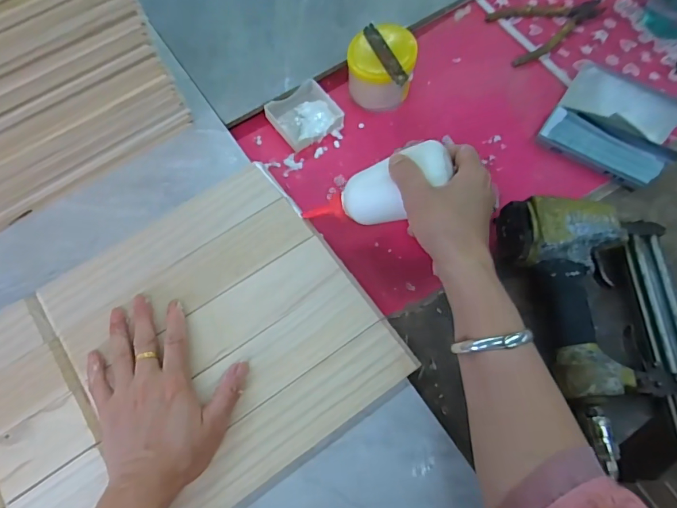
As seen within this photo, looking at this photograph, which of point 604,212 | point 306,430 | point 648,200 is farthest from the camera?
point 648,200

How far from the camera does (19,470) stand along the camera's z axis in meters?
0.372

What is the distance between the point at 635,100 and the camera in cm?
55.1

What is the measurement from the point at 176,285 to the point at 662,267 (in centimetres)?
48.4

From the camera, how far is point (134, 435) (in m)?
0.349

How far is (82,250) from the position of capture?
1.509 ft

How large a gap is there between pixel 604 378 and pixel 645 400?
0.083 metres

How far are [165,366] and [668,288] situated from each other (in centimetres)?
48.6

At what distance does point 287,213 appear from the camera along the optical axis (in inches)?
18.59

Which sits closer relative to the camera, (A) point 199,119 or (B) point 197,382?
(B) point 197,382

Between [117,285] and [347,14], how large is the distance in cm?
44.7

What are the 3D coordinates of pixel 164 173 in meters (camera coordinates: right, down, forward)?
(-0.203, -0.093, 0.504)

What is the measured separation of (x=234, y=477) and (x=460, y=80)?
1.746 feet

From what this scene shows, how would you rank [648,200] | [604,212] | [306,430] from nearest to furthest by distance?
[306,430] < [604,212] < [648,200]

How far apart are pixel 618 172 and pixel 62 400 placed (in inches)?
24.59

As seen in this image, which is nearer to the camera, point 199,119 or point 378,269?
point 378,269

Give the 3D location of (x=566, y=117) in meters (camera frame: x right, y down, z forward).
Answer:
(0.269, -0.161, 0.540)

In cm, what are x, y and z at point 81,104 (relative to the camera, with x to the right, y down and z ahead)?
(-25.7, -14.8, 43.2)

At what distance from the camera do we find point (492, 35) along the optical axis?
0.610m

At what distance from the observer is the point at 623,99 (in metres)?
0.554

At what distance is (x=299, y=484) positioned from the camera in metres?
0.378

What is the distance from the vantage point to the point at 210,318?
42.4 cm
